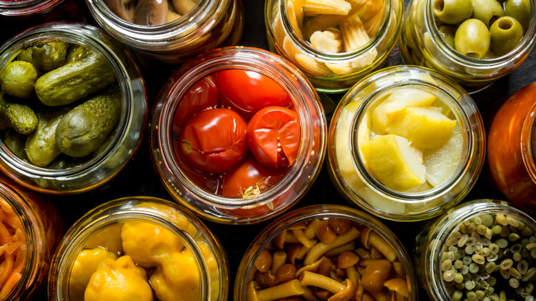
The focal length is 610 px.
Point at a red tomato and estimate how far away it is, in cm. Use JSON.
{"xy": [249, 91], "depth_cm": 35.9}
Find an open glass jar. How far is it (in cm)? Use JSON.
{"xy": [225, 86], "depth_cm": 36.6}
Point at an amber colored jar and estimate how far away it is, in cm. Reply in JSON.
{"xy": [515, 148], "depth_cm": 35.1}
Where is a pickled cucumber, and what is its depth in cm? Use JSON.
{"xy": [74, 80], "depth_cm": 34.7}
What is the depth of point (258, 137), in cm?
34.9
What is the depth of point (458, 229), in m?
0.36
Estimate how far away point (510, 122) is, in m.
0.36
